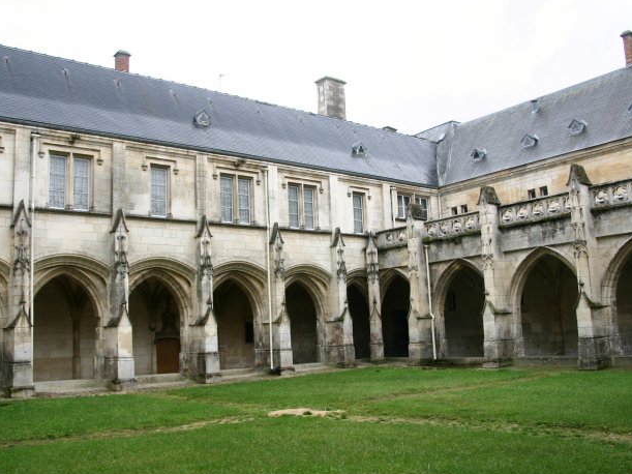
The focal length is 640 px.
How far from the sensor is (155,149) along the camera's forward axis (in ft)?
75.1

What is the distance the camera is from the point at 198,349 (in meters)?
22.3

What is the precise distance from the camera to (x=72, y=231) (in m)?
20.5

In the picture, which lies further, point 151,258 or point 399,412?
point 151,258

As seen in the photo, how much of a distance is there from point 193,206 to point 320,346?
7971mm

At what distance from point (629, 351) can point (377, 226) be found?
1122 cm

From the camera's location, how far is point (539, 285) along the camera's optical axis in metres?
27.3

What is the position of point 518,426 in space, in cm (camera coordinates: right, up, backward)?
(319, -299, -1018)

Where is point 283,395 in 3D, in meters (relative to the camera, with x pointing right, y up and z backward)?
(-0.81, -3.98, -16.04)

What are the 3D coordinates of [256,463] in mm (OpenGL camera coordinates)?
(-750, -2824, -7968)

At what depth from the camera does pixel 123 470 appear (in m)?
7.84

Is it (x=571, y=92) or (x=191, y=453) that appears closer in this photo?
(x=191, y=453)

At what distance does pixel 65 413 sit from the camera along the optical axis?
45.3ft

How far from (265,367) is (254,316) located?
2.07 m

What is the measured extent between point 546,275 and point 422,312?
5.57 metres

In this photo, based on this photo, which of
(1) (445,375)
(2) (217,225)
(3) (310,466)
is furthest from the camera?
(2) (217,225)

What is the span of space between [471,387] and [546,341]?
12.2 meters

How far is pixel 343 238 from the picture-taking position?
2779 centimetres

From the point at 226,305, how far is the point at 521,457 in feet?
67.4

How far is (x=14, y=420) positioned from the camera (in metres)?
12.8

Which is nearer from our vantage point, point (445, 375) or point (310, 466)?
point (310, 466)

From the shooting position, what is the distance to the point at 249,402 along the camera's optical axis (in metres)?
15.3

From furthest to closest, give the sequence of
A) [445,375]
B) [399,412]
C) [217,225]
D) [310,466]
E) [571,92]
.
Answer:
[571,92]
[217,225]
[445,375]
[399,412]
[310,466]
